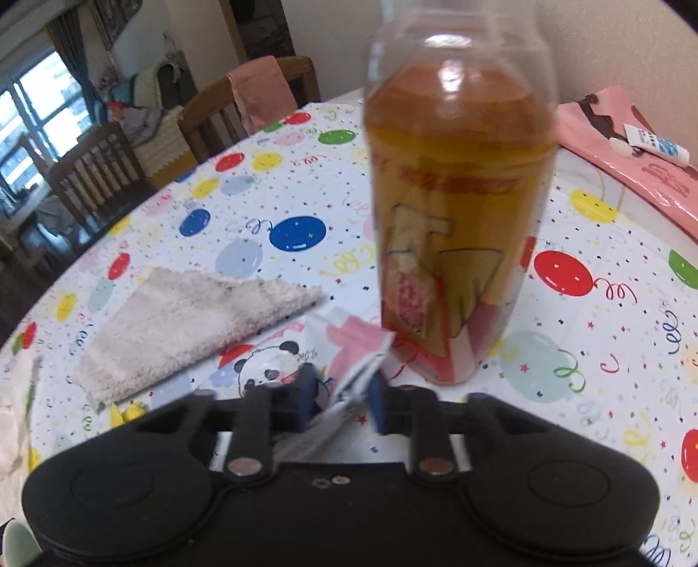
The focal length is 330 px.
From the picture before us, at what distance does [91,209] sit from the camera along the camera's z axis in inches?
47.18

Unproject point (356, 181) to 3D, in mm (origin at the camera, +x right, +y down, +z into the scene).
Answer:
(14, -113, 303)

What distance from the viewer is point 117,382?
191 millimetres

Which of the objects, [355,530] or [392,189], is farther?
[392,189]

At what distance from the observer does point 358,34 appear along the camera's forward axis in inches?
23.85

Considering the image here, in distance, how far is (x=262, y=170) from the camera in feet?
1.157

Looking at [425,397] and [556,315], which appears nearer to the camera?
[425,397]

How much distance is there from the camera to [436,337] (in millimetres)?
135

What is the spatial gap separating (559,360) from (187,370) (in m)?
0.246

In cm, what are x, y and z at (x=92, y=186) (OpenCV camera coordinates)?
(-121.4, -54.3, 116.6)

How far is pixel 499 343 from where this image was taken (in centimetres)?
18.0

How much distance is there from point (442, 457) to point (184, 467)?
2.21 inches

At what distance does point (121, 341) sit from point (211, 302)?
0.083m

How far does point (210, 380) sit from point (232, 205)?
0.645ft

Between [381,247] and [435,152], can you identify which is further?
[381,247]

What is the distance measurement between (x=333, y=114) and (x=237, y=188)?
19.4cm

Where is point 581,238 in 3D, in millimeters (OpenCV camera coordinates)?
(198, -49, 214)

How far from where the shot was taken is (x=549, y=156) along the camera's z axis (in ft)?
0.241

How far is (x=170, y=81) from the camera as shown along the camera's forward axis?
1.273 m

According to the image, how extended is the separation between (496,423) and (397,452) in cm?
9.4

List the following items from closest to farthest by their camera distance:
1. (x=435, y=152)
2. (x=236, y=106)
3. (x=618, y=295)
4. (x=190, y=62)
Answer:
(x=435, y=152) < (x=618, y=295) < (x=236, y=106) < (x=190, y=62)

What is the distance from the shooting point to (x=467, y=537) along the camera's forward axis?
0.133 ft

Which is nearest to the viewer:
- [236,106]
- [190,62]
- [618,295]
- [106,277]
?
[618,295]
